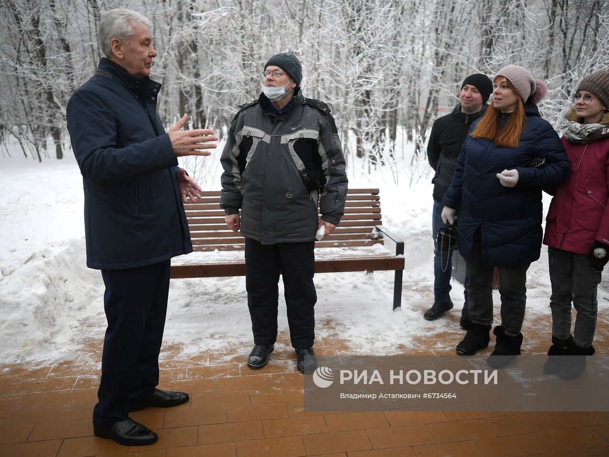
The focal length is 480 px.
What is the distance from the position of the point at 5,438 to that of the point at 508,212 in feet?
11.0

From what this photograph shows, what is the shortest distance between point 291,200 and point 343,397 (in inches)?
52.2

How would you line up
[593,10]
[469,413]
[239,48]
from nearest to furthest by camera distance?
1. [469,413]
2. [239,48]
3. [593,10]

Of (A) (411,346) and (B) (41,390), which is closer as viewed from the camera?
(B) (41,390)

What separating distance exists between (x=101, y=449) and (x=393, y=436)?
1.58m

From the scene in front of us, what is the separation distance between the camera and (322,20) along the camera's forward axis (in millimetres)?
10252

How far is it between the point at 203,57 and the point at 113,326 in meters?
17.3

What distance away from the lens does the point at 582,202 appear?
10.3 feet

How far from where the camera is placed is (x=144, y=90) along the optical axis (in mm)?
2572

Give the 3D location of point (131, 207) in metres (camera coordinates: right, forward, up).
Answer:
(-0.88, 2.47, 0.11)

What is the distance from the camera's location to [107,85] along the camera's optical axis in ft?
7.88

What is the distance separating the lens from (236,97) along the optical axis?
13698 millimetres

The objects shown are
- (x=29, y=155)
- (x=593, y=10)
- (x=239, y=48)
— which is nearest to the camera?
(x=239, y=48)

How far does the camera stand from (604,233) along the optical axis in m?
3.01

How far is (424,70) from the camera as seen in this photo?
12.8 meters

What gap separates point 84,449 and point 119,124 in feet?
5.62

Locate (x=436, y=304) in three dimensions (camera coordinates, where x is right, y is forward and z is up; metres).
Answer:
(1.22, 4.45, -0.70)

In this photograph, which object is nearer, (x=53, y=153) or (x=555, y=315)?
(x=555, y=315)

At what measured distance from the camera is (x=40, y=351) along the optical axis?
11.9 ft

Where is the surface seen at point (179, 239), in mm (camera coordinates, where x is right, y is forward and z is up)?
(-702, 2712, -60)

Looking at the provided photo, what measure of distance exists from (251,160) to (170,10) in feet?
43.2

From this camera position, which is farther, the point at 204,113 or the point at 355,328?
the point at 204,113

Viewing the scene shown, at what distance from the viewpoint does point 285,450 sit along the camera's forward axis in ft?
8.48
